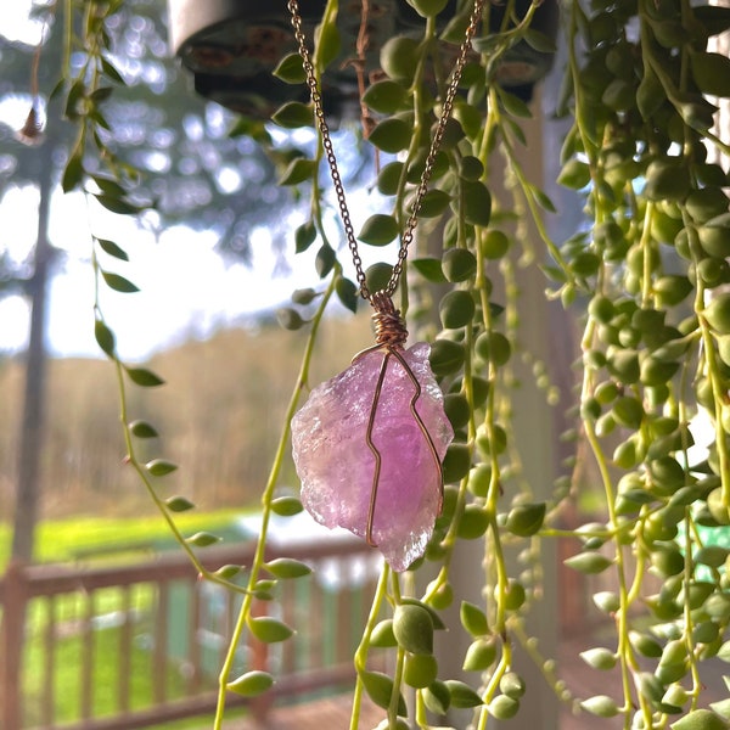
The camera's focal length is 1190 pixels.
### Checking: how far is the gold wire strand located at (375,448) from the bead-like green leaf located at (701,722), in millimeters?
85

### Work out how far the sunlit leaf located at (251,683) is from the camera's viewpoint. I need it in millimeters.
254

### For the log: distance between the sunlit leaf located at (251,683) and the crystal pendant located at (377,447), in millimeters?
58

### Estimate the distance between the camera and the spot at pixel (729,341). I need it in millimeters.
243

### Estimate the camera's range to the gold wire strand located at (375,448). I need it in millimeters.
242

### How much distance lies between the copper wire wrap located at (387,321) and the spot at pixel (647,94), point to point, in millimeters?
75

